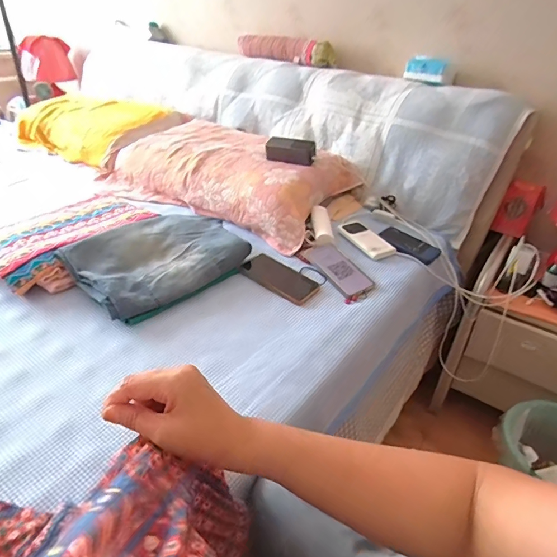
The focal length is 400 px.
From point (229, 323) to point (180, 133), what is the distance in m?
0.761

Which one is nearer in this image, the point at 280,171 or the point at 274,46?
the point at 280,171

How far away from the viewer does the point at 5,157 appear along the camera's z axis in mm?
1380

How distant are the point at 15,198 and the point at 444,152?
124.7 cm

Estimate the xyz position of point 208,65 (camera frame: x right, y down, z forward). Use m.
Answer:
(-0.258, -0.785, 1.489)

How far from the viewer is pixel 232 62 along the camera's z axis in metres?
1.451

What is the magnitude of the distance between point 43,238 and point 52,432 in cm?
45.1

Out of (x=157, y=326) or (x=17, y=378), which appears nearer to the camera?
(x=17, y=378)

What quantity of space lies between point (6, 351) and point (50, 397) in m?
0.149

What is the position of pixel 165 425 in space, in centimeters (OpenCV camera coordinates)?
(-9.4, 12.2, 33.5)

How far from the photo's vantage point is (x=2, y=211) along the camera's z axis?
1.184 meters

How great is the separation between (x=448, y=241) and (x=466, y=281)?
0.150 metres

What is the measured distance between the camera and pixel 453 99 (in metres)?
1.021

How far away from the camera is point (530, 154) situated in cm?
107.7

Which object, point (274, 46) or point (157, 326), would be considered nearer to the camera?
point (157, 326)

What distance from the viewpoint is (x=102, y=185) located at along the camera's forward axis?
122.9 centimetres

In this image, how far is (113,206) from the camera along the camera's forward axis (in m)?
0.971

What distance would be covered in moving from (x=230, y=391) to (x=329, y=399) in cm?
16.8

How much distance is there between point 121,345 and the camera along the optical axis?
67.4 cm

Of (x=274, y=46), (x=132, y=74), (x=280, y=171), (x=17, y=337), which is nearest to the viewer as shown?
(x=17, y=337)

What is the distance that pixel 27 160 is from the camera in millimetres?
1377

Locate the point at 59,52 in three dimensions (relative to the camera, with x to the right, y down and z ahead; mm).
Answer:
(-1158, -1194, 2142)

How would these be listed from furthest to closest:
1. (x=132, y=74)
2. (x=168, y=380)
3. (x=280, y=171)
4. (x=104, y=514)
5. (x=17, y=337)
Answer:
1. (x=132, y=74)
2. (x=280, y=171)
3. (x=17, y=337)
4. (x=168, y=380)
5. (x=104, y=514)
